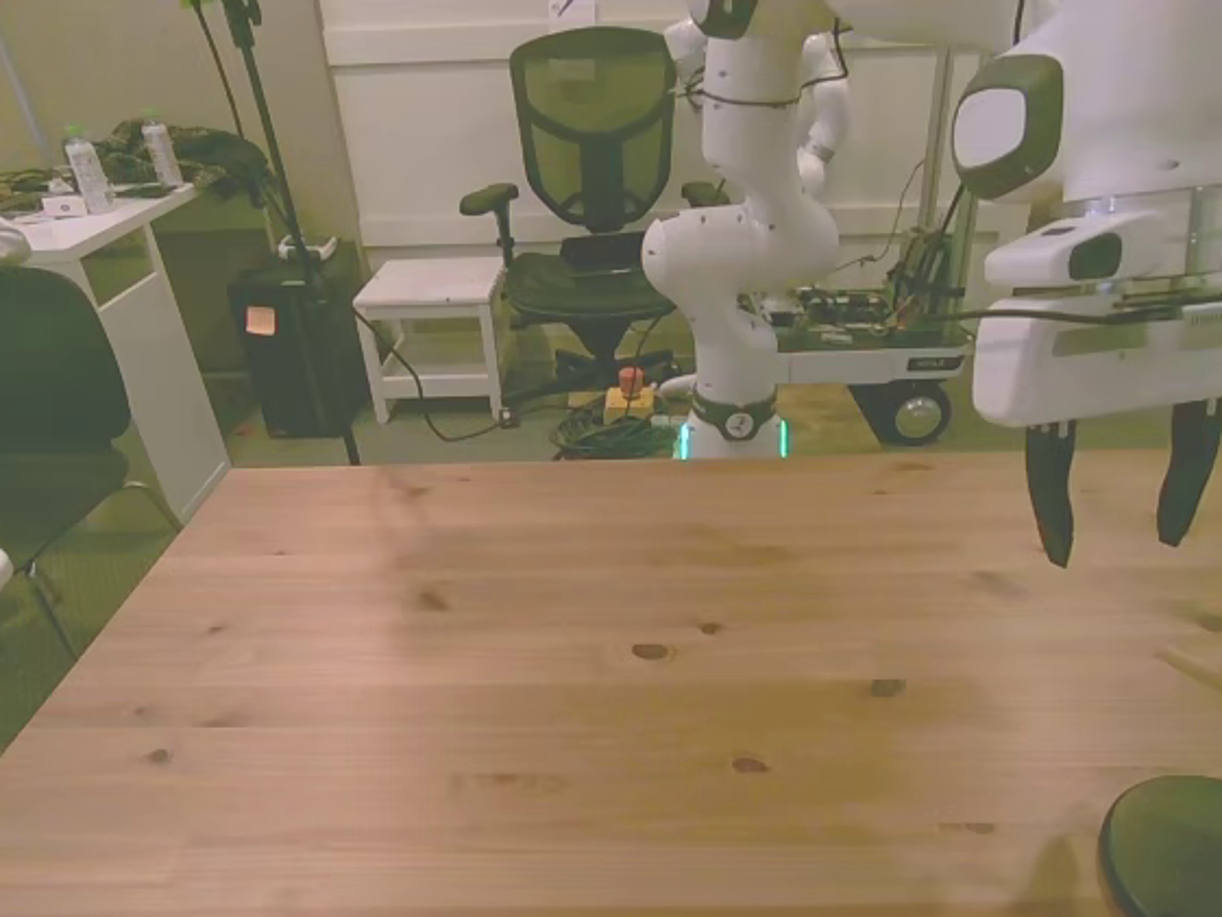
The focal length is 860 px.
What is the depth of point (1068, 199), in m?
0.516
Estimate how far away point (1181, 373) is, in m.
0.524
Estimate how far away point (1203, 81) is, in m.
0.451
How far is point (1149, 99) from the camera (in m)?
0.460
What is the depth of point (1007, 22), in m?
0.661
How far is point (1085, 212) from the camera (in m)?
0.499
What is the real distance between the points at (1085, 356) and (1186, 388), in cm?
7.7
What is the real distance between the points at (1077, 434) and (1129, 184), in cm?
14.4
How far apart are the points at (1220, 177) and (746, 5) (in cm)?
48.2
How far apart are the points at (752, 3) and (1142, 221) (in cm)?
47.4
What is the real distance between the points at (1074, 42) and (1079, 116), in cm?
4.3
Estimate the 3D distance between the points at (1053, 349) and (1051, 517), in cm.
11.2
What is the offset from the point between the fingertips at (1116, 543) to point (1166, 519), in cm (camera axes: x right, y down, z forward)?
3.7, -1.6, 0.6
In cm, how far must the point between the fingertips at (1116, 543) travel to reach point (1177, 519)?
4.2
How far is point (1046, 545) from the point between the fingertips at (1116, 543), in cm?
4.9
